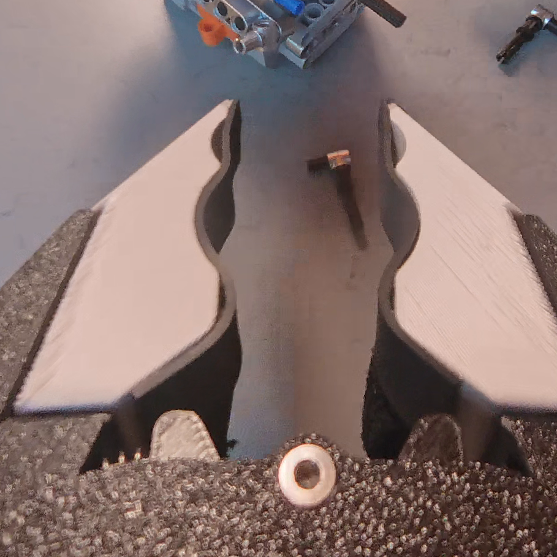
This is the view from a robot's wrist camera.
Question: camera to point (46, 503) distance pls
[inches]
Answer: About 2.3 inches.

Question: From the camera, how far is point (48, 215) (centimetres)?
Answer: About 18.6 centimetres.

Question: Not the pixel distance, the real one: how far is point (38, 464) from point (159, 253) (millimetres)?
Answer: About 35 millimetres.

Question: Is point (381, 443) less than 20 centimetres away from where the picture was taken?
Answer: Yes.

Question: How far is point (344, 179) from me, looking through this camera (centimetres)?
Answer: About 17.8 centimetres.

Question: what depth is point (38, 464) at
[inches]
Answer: About 2.6 inches.

